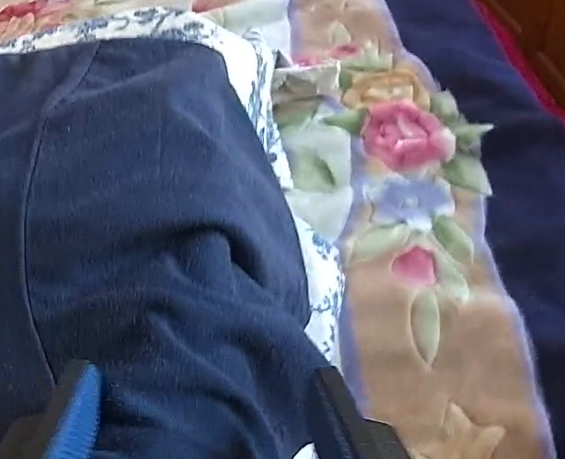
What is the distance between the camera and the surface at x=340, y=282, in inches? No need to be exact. 17 inches
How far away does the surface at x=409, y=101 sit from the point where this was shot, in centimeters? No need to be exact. 60 centimeters
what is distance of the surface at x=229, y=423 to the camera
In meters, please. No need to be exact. 0.12 meters
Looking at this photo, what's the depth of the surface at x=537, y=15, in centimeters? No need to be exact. 127 centimeters
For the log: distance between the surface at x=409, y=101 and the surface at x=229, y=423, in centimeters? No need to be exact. 55 centimeters
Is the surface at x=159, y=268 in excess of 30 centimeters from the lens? no
